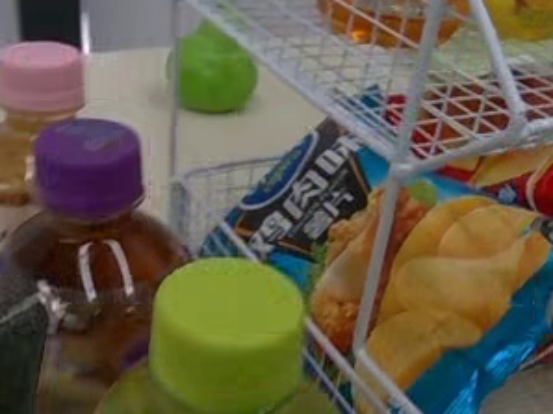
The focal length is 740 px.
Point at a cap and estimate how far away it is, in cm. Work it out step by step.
Position in the image: (227, 327)
Edges: (223, 412), (230, 258)
Span in pixels = √((230 - 223)² + (412 - 258)²) = 154 px
Physical span ≈ 2.9 cm
Depth = focal length · physical span / span in pixels = 740 · 2.9 / 154 = 13.9 cm
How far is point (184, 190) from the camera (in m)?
0.396
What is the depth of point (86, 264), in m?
0.200
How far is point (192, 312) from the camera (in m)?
0.131
